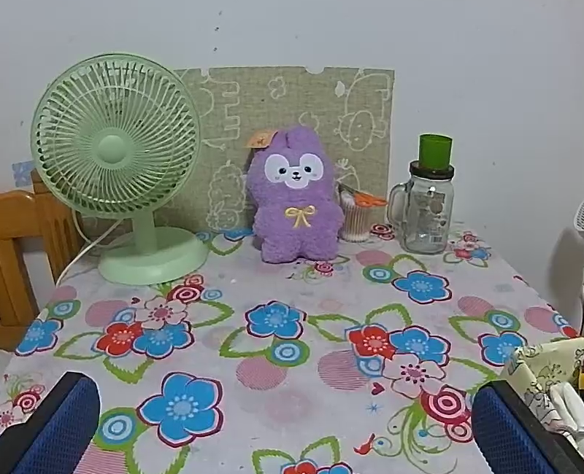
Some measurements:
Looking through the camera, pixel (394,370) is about 45.9 cm away.
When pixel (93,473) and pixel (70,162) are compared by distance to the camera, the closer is pixel (93,473).
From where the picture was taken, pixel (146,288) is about 61.7 cm away.
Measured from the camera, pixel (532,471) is 7.6 cm away.
